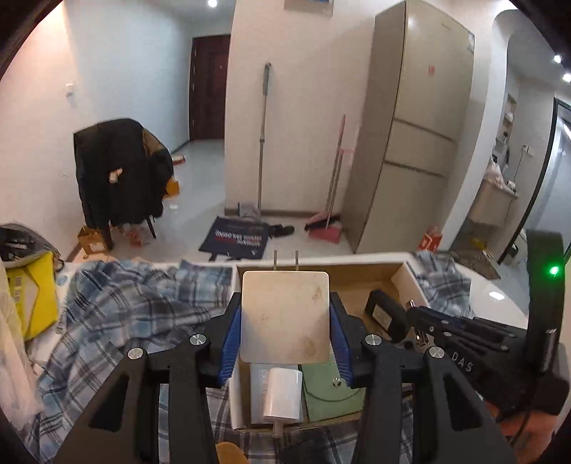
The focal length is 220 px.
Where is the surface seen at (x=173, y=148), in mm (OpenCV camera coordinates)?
(-1819, -1518, 3026)

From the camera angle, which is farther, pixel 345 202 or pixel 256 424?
pixel 345 202

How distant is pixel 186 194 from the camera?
2.00m

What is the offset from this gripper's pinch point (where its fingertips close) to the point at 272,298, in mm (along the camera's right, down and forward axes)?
(-6, -5, -21)

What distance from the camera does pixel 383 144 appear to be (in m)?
1.05

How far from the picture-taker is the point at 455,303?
0.907 feet

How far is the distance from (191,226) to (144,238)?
1.294 ft

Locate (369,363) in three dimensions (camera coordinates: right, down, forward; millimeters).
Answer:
(31, 45, 67)

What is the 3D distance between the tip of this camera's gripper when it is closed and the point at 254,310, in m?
0.03

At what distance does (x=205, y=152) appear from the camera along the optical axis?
10.242 ft

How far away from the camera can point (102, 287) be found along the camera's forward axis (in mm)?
227

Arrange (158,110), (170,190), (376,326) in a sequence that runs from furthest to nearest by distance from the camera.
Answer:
1. (158,110)
2. (170,190)
3. (376,326)

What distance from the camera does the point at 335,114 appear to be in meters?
1.30

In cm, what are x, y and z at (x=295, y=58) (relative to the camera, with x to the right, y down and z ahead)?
(6.5, -118.8, 105.4)

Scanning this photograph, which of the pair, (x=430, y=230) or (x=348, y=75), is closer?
(x=348, y=75)

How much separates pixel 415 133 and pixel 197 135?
12.639 ft

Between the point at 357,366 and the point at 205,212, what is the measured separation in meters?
1.87

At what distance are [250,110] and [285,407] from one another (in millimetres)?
1530

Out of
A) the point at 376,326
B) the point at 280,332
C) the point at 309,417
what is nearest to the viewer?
the point at 280,332

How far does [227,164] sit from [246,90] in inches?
21.95

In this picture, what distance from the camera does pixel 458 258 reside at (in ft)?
5.28

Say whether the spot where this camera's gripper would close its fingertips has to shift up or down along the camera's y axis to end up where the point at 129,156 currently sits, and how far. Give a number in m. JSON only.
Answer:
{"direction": "up", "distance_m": 0.507}

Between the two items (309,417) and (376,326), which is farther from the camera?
(376,326)

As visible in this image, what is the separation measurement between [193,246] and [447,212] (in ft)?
6.32

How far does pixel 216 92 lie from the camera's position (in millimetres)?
3129

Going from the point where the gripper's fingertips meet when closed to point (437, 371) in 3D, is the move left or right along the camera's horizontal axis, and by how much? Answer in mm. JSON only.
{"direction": "right", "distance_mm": 53}

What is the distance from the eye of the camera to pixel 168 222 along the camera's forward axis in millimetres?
1620
